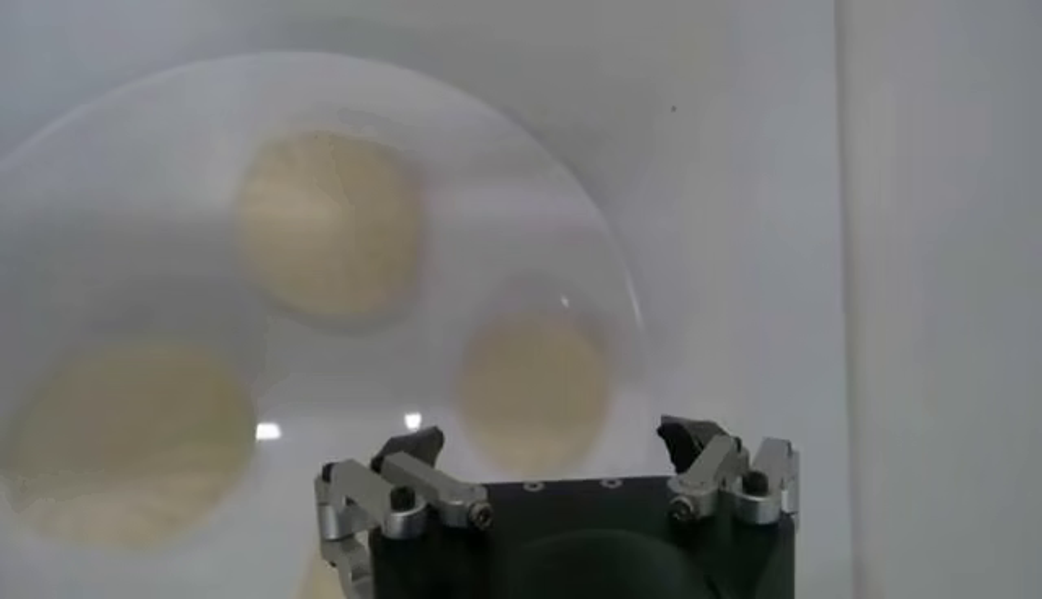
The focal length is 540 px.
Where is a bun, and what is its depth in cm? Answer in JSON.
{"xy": [529, 389], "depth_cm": 29.3}
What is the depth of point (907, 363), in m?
0.43
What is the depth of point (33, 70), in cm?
21.7
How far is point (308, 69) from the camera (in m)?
0.24
